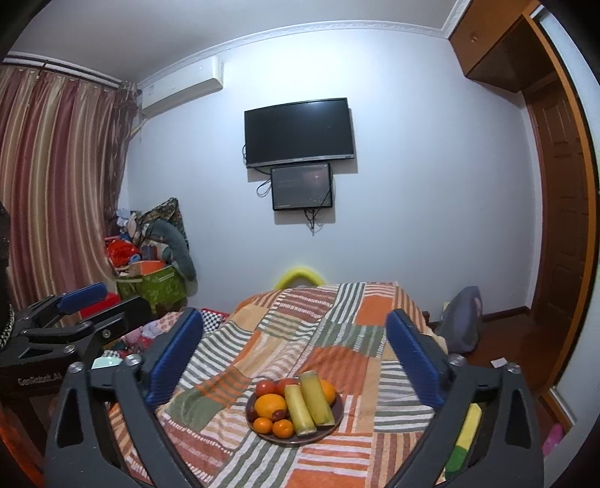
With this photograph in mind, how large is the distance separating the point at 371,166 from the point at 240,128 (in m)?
0.953

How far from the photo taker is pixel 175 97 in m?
1.465

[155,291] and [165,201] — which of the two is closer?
[155,291]

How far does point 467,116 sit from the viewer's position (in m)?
1.138

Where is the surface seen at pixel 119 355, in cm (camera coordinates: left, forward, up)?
(76.5, 72.8, -47.0)

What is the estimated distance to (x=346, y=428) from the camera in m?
0.318

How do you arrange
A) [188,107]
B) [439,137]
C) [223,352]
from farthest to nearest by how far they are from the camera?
[188,107] → [439,137] → [223,352]

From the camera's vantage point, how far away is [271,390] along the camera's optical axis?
40.5 cm

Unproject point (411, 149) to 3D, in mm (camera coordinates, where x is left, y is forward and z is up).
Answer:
(-782, 1300, 657)

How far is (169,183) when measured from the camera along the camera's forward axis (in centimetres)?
168.0

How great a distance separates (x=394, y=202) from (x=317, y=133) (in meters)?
0.662

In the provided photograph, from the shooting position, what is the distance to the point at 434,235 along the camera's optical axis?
136.8 centimetres

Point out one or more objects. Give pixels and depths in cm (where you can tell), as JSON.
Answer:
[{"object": "striped patchwork blanket", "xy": [338, 315], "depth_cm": 73.7}, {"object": "backpack", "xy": [461, 319], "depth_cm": 116.2}, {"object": "striped curtain", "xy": [56, 188]}]

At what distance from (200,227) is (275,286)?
0.735m

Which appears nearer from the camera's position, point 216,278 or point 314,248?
point 314,248

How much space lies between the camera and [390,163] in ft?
4.424

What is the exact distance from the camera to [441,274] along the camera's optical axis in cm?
139.9

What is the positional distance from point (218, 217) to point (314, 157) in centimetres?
80.9
